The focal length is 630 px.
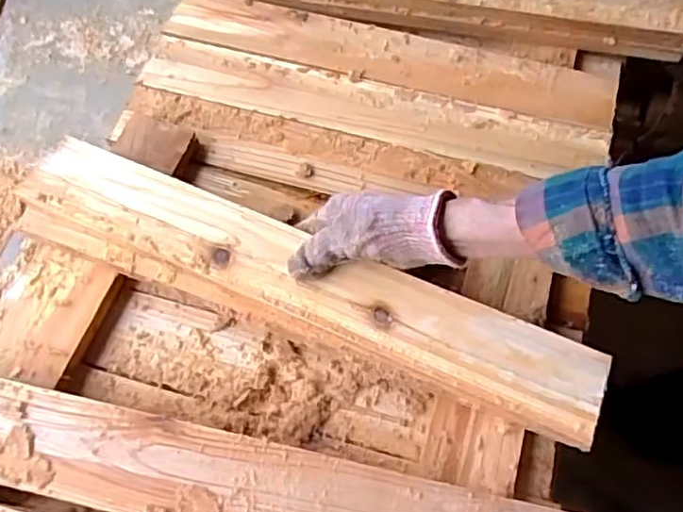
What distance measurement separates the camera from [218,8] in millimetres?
731

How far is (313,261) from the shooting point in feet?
1.645

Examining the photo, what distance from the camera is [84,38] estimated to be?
261.1cm

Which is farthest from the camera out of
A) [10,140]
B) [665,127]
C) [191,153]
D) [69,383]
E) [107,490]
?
[10,140]

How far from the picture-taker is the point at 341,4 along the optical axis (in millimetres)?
727

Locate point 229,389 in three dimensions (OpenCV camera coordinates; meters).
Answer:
(-0.093, 0.111, 0.529)

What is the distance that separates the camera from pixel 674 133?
163.1 cm

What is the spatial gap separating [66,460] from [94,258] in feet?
0.567

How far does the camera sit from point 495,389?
46.7 centimetres

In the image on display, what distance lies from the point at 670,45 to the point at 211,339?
57.8 cm

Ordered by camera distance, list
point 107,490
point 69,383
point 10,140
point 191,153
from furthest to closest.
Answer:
point 10,140
point 191,153
point 69,383
point 107,490

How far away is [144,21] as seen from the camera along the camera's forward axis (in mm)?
2674

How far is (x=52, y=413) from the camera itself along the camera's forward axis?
0.485 metres

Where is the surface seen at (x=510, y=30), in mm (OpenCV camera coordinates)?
(193, -258, 712)

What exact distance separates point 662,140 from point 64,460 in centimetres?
164.0

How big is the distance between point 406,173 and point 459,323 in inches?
7.68

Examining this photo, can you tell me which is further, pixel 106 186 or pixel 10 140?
pixel 10 140

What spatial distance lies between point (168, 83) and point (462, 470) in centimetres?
49.8

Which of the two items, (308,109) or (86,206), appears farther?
(308,109)

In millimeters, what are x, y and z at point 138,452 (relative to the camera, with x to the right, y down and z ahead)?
(-149, 144, 470)

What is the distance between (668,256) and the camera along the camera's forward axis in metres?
0.381

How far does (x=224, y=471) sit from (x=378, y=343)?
146 millimetres

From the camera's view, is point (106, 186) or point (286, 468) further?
point (106, 186)
